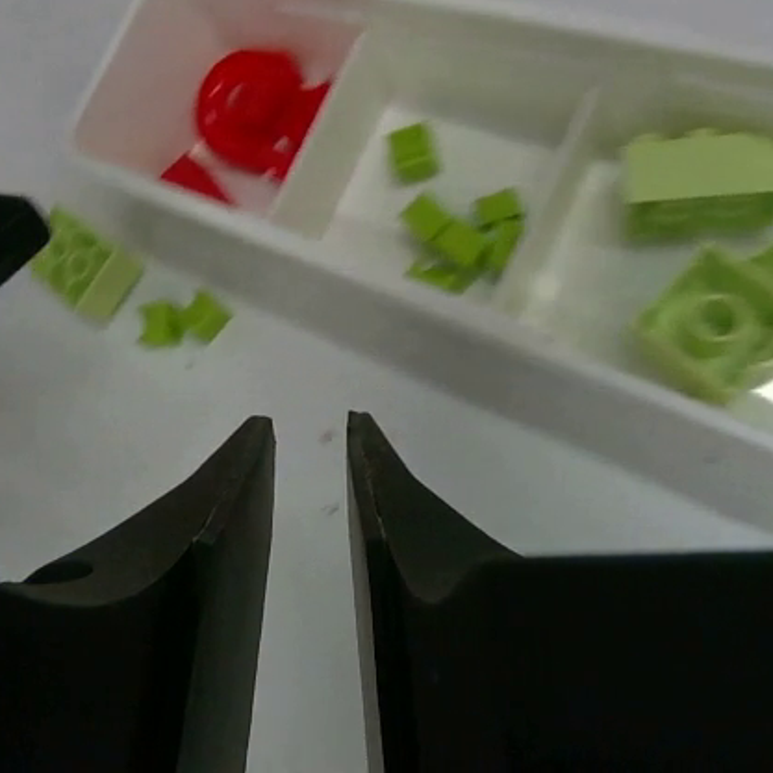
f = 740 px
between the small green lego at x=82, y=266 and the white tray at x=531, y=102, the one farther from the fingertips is the small green lego.
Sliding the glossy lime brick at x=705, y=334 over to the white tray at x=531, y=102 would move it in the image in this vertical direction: up.
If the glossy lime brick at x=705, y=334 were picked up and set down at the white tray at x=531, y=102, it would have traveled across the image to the left.
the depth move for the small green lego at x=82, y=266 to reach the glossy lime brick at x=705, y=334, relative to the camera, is closer
